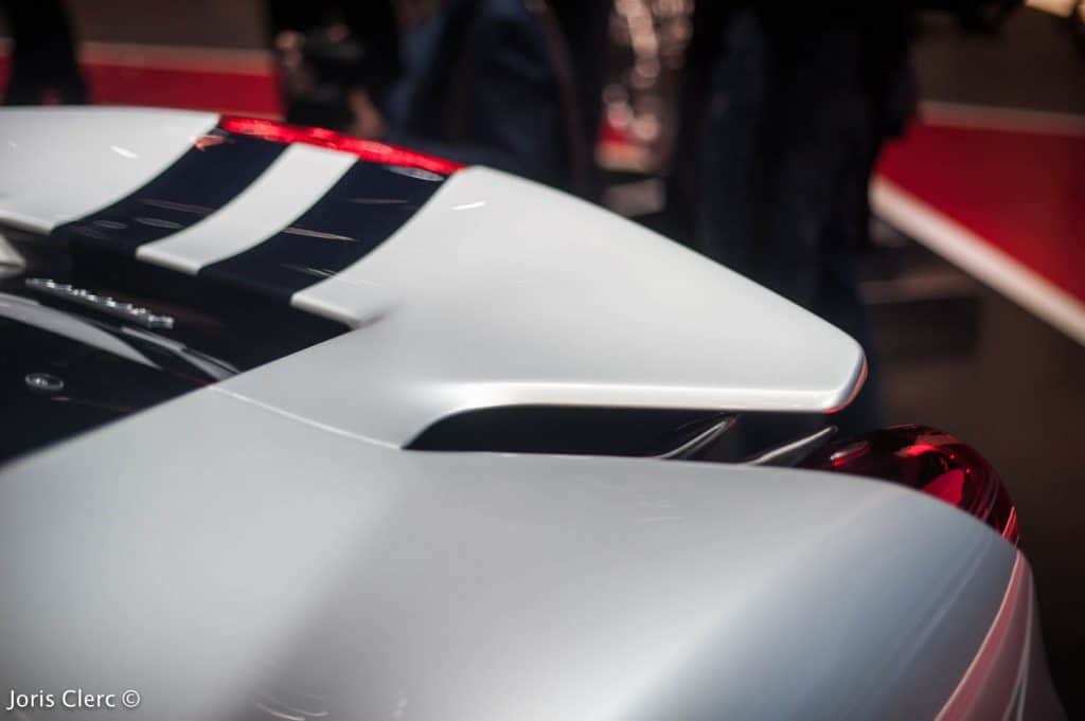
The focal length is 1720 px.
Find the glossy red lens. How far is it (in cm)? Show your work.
Position in the image: (337, 144)
Opposite edges: (220, 121), (459, 168)
Span in the image = sqrt((459 - 220)^2 + (168 - 121)^2) = 244 px
Physical span: about 34.3 cm
Depth = focal length * physical span / span in the image = 1720 * 34.3 / 244 = 241.8 cm
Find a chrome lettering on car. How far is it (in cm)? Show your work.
Position in the image: (101, 303)
Opposite edges: (27, 280), (173, 325)
Span in the image = sqrt((173 - 27)^2 + (325 - 280)^2) = 153 px
Physical span: about 18.7 cm
Depth = focal length * physical span / span in the image = 1720 * 18.7 / 153 = 210.2 cm
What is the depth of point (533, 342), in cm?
197.4
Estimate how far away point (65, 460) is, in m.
1.821
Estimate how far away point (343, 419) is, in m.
1.883
